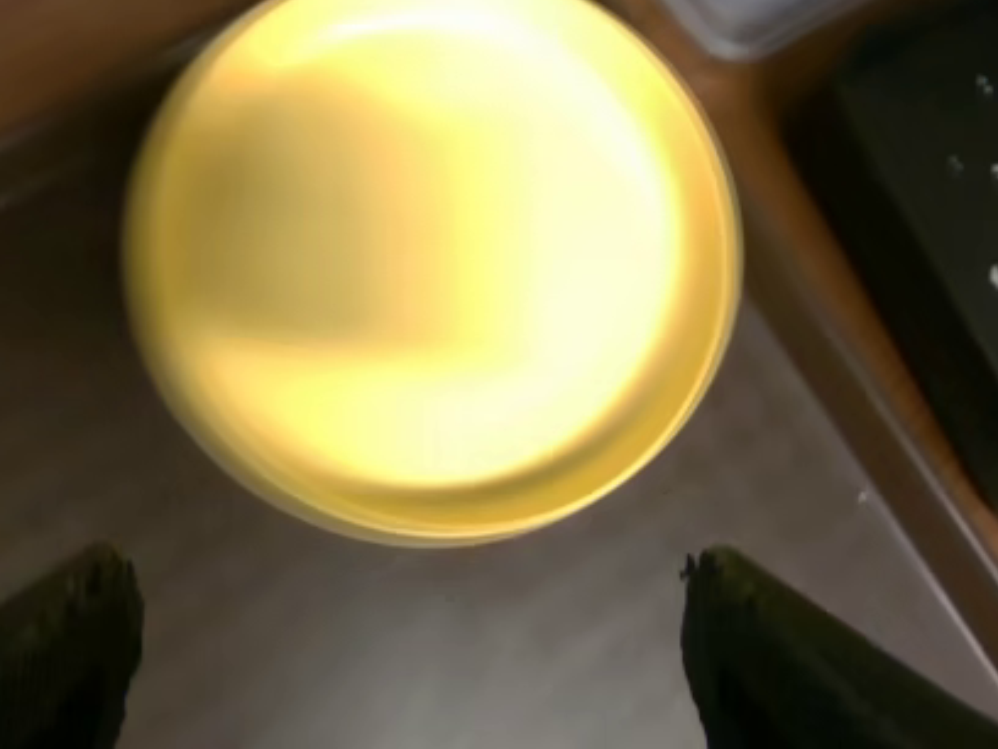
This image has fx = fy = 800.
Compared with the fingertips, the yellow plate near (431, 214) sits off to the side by 1 centimetre right.
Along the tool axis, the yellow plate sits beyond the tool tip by 18 centimetres.
